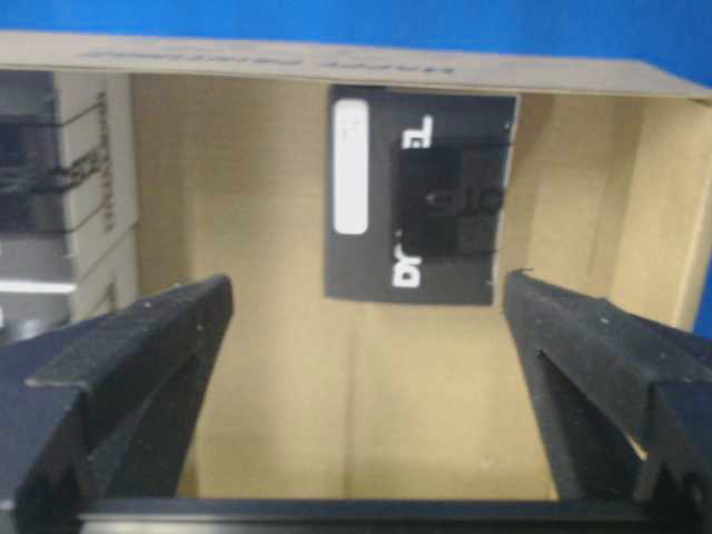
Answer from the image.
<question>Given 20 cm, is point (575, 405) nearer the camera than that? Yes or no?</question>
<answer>yes</answer>
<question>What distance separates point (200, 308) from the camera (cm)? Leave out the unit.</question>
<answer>13.2</answer>
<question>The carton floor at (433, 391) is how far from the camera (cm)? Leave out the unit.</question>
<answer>27.5</answer>
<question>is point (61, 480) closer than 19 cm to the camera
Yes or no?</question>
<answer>yes</answer>
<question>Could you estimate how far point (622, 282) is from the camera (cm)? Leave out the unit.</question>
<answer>22.8</answer>
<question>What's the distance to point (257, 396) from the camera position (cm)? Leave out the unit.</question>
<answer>28.0</answer>
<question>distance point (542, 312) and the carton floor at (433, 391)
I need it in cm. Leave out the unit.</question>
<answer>13.9</answer>
